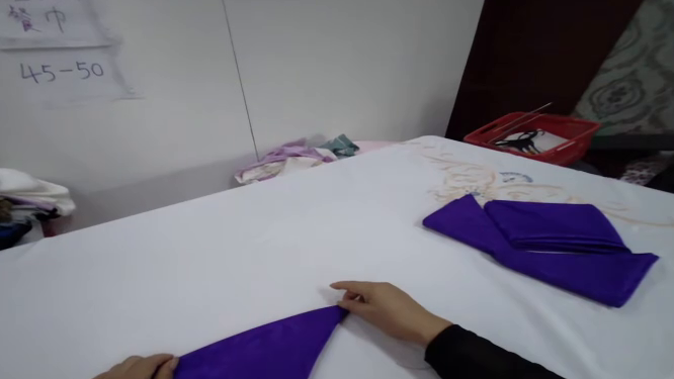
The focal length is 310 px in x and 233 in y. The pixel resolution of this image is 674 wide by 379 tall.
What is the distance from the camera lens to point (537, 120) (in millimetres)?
1702

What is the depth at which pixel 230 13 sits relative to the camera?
1.054 m

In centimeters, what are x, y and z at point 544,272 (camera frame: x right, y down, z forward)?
(30.6, 17.0, 50.3)

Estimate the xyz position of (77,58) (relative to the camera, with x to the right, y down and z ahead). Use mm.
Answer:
(-699, -466, 824)

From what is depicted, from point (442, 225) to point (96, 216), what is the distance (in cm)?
117.0

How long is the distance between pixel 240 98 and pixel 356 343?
1.161 metres

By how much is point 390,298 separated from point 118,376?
0.324m

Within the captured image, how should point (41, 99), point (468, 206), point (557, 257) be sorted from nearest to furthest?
point (557, 257), point (468, 206), point (41, 99)

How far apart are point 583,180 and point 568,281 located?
0.487 m

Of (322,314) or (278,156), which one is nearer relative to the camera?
(322,314)

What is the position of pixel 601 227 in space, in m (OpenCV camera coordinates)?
(0.443, 0.092, 0.603)

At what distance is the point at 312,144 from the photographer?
147.7 centimetres

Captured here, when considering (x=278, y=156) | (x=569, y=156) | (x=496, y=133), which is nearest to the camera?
(x=278, y=156)

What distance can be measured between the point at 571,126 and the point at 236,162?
1495 mm

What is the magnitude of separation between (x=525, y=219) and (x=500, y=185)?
0.677ft

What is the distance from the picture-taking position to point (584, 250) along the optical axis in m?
0.541

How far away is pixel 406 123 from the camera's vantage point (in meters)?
1.881

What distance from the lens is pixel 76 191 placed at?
3.119 feet

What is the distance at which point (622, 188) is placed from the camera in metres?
0.811

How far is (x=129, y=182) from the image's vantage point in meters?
1.063

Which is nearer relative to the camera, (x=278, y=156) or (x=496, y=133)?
(x=278, y=156)

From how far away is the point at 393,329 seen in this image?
0.352m
